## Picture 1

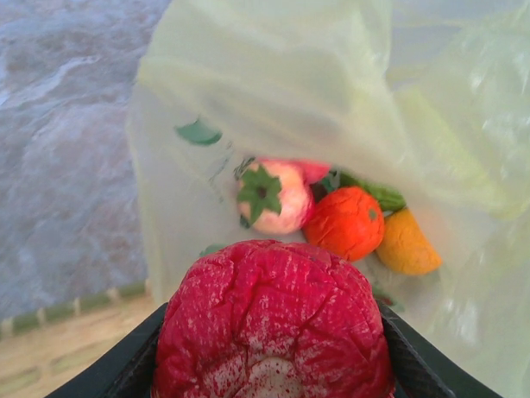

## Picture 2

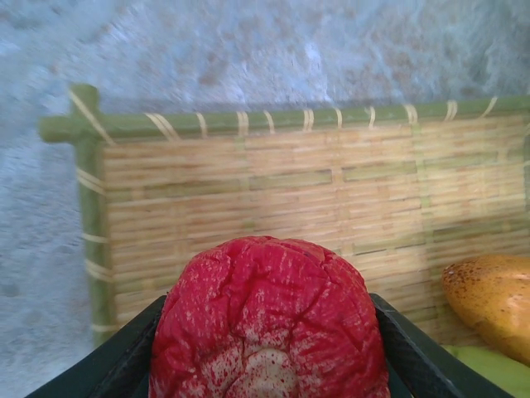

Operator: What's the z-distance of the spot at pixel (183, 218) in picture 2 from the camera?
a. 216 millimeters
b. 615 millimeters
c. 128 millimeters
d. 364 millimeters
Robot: c
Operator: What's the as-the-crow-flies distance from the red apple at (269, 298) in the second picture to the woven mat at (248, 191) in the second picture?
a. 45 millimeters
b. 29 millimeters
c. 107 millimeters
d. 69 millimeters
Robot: d
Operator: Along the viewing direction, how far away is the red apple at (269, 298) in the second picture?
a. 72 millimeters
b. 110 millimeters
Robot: a
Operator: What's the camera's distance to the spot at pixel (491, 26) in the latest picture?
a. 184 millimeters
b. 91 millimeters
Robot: a
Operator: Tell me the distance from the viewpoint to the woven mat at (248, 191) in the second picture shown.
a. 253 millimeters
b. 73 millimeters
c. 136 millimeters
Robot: c
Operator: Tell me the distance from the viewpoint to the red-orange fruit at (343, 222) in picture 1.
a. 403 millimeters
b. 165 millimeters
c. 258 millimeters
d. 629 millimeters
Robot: c
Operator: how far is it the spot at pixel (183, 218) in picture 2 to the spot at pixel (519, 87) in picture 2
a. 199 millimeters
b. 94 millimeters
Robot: a
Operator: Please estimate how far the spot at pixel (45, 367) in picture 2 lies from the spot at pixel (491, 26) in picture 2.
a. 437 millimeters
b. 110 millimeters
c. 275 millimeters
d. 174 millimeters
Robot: c
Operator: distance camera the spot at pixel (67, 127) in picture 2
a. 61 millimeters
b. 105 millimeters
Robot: b
